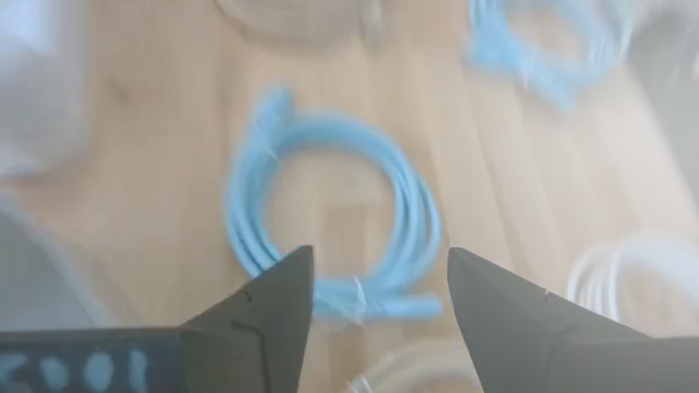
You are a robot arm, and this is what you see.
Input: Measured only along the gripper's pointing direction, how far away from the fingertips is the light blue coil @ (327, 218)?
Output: 11.0 cm
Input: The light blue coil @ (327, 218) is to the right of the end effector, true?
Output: no
